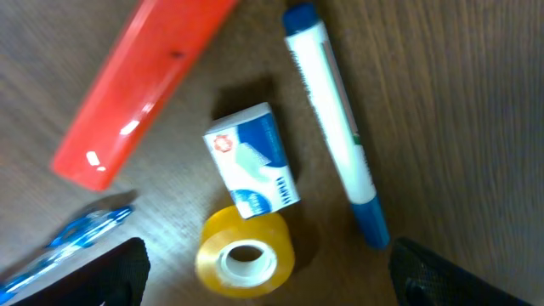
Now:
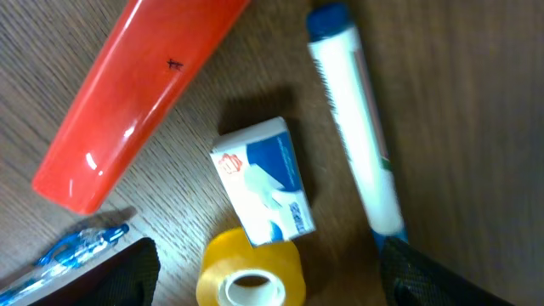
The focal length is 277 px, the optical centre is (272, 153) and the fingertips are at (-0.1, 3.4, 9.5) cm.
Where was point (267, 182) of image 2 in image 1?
[255, 158]
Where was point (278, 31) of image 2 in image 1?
[259, 27]
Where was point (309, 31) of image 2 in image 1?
[285, 27]
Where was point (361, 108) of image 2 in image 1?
[332, 91]
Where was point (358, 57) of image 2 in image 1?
[326, 48]
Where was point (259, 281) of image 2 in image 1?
[252, 254]
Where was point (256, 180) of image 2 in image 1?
[245, 157]
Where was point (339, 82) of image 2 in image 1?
[312, 70]
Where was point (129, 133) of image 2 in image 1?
[135, 120]
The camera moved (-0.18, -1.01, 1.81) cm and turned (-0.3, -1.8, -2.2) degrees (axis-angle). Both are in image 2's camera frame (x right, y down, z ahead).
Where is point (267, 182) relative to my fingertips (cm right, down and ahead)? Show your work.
In image 1: (255, 158)
Lens distortion: small
With the camera's turn undone = (255, 158) rotated by (0.3, 1.8, 2.2) degrees = (264, 156)
Shift in y = 156 - 182 = -26 px
Pixels from centre = 156 - 153 = 3 px
Depth = (focal length * move down - pixels from centre * move ahead) / shift = (277 * (-1.01) - 3 * 1.81) / (-26) = (-279.77 - 5.43) / (-26) = -285.2 / (-26) = 11.0 cm
Right of the camera = (x - centre x) * depth / focal length = (267 - 272) * 11.0 / 277 = -0.2 cm
Down from the camera = (y - centre y) * depth / focal length = (182 - 153) * 11.0 / 277 = 1.2 cm
Offset = (right, down, depth) - fingertips = (-0.2, 1.2, 11.0) - (-0.1, 3.4, 9.5) = (-0.1, -2.2, 1.5) cm
Is that point where the fingertips would close? no
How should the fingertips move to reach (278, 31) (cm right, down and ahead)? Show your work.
In image 1: (259, 27)
Lens distortion: small
With the camera's turn undone = (259, 27) rotated by (0.3, 1.8, 2.2) degrees = (273, 25)
Shift in y = 25 - 31 = -6 px, too small to triangulate
Depth ~ 10.1 cm
Right of the camera = (x - centre x) * depth / focal length = (278 - 272) * 10.1 / 277 = 0.2 cm
Down from the camera = (y - centre y) * depth / focal length = (31 - 153) * 10.1 / 277 = -4.4 cm
Offset = (right, down, depth) - fingertips = (0.2, -4.4, 10.1) - (-0.1, 3.4, 9.5) = (0.3, -7.8, 0.6) cm
Is that point where the fingertips would close? no
